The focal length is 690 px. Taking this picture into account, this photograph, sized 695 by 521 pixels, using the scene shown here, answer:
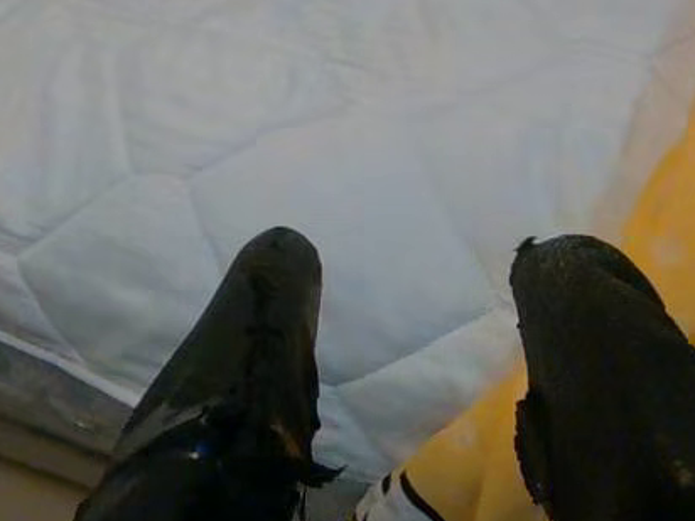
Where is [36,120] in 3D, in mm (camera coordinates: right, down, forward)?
(-184, -83, 402)

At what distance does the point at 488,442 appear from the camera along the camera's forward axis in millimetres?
269

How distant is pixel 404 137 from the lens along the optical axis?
0.320 m

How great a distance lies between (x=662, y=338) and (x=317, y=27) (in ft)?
1.113

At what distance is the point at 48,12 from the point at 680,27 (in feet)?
1.290

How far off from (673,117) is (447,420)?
162 millimetres

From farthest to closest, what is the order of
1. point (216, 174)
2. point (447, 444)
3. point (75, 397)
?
point (75, 397), point (216, 174), point (447, 444)

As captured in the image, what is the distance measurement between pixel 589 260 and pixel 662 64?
0.255m

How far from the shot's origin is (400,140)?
12.59 inches

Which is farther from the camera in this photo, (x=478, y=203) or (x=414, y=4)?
(x=414, y=4)

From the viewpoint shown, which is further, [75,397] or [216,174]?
[75,397]

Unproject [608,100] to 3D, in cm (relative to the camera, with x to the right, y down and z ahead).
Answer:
(11.7, -7.2, 30.0)

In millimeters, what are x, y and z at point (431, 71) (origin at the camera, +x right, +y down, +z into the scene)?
(41, -94, 336)

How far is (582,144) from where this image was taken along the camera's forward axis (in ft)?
0.965

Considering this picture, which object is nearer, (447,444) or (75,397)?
(447,444)

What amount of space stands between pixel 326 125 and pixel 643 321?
27.5 centimetres

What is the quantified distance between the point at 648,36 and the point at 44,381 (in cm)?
41.2

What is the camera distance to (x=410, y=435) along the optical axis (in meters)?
0.308

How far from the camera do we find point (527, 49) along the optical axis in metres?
0.327

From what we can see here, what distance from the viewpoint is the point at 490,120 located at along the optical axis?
0.312m

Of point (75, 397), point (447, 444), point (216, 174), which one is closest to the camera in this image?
point (447, 444)

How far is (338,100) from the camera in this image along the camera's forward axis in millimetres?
342

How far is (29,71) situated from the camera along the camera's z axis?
424mm
